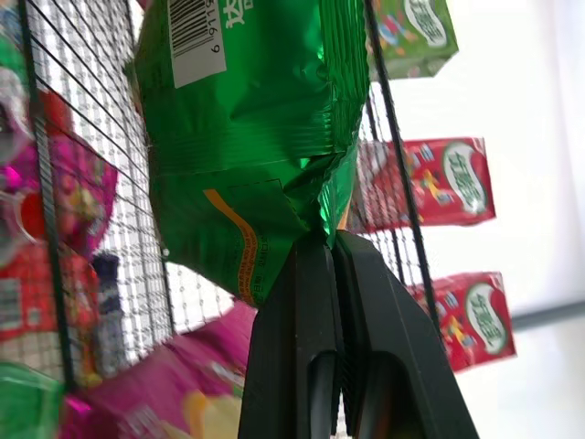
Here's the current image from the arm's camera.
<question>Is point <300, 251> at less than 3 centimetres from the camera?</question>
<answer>nope</answer>
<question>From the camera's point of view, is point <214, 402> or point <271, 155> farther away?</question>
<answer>point <214, 402></answer>
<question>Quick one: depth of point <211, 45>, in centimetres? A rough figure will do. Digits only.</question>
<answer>10</answer>
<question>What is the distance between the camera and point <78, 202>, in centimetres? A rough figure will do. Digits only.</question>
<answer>42</answer>
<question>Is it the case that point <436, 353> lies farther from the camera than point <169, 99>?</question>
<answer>nope</answer>
